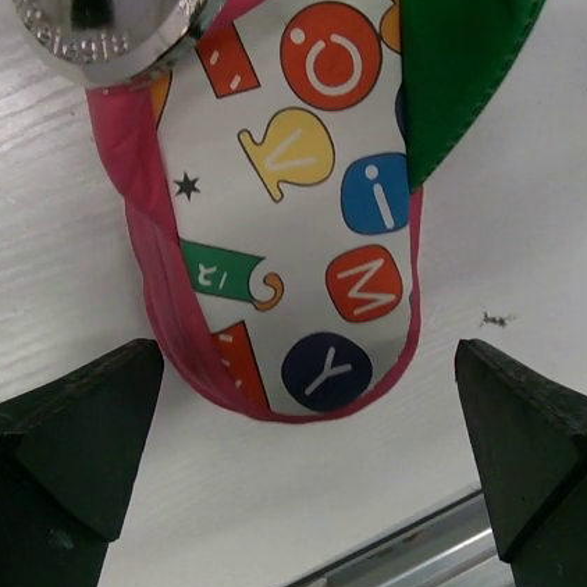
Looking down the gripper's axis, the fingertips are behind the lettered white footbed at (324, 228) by 2.5 centimetres.
